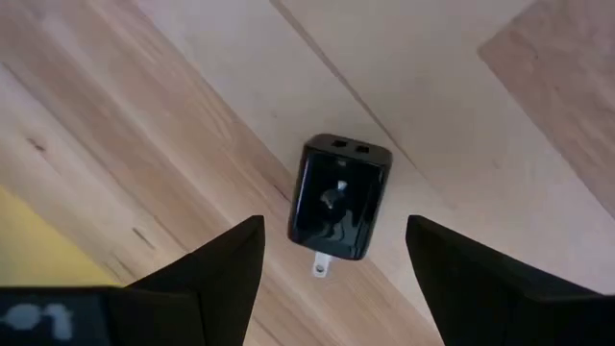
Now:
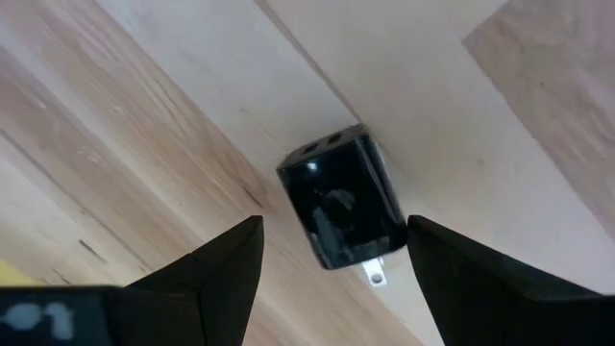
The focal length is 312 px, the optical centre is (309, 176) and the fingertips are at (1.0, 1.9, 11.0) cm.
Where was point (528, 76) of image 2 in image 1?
[543, 81]
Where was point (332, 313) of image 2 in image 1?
[352, 301]
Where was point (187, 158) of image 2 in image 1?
[227, 159]
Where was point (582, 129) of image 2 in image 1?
[598, 132]
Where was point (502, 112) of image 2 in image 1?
[516, 116]
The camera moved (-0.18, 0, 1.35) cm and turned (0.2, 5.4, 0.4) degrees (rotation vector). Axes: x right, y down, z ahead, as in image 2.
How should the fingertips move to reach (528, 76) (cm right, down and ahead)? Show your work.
Same point in image 1: (543, 81)
Lens distortion: small
With the camera's turn undone = (543, 81) rotated by (-0.2, -5.4, -0.4) degrees = (499, 87)
Disparity in x = 499 - 528 = -29 px
Pixels from centre = 499 - 309 = 190 px
Depth = (focal length × move right - pixels from centre × move ahead) / disparity = (312 × (-0.18) - 190 × 1.35) / (-29) = (-56.16 - 256.5) / (-29) = -312.66 / (-29) = 10.8 cm
Right of the camera = (x - centre x) × depth / focal length = (528 - 309) × 10.8 / 312 = 7.6 cm
Down from the camera = (y - centre y) × depth / focal length = (76 - 176) × 10.8 / 312 = -3.5 cm
Offset = (right, down, depth) - fingertips = (7.6, -3.5, 10.8) - (1.0, 1.9, 11.0) = (6.6, -5.4, -0.2) cm
Between the fingers? no
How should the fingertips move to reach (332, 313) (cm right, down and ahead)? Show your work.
Same point in image 1: (352, 301)
Lens distortion: small
With the camera's turn undone = (352, 301) rotated by (-0.2, -5.4, -0.4) degrees = (323, 301)
Disparity in y = 301 - 313 = -12 px
Pixels from centre = 301 - 176 = 125 px
Depth = (focal length × move down - pixels from centre × move ahead) / disparity = (312 × 0 - 125 × 1.35) / (-12) = (0 - 168.75) / (-12) = -168.75 / (-12) = 14.1 cm
Right of the camera = (x - centre x) × depth / focal length = (332 - 309) × 14.1 / 312 = 1.0 cm
Down from the camera = (y - centre y) × depth / focal length = (313 - 176) × 14.1 / 312 = 6.2 cm
Offset = (right, down, depth) - fingertips = (1.0, 6.2, 14.1) - (1.0, 1.9, 11.0) = (0.0, 4.3, 3.1) cm
Between the fingers? no
